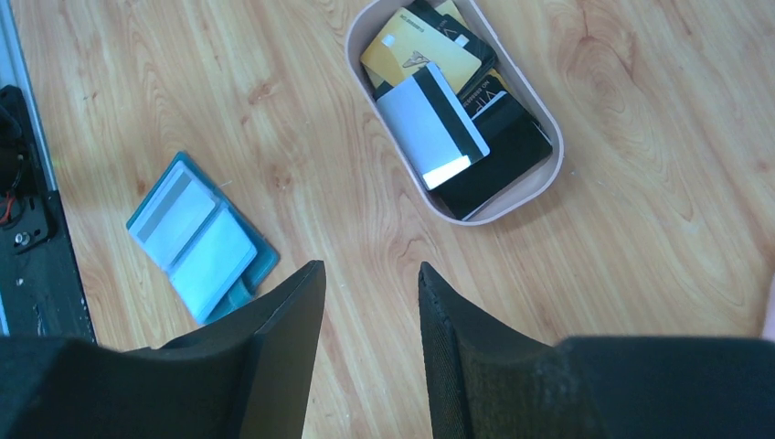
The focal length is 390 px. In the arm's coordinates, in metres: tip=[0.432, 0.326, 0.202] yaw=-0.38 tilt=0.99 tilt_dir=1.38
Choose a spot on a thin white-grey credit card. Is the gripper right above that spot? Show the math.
Thin white-grey credit card: pixel (442, 144)
Where the gripper would land: (437, 261)
Gap right in the picture ~ 0.009 m
Gap up in the picture ~ 0.088 m
Picture right, in the arm's axes = (cos(yaw), sin(yaw)) = (cos(-0.38), sin(-0.38)) = (0.929, -0.371)
Picture up, in the arm's axes = (-sin(yaw), cos(yaw)) = (0.371, 0.929)
Move = gap right * picture right + gap up * picture up = 0.009 * (0.929, -0.371) + 0.088 * (0.371, 0.929) = (0.041, 0.078) m
New position = tip + move = (0.432, 0.326) + (0.041, 0.078) = (0.473, 0.404) m
Distance to move = sqrt(0.041**2 + 0.078**2) = 0.088 m
Lined up (within 0.02 m)? 0.088 >= 0.02, so no
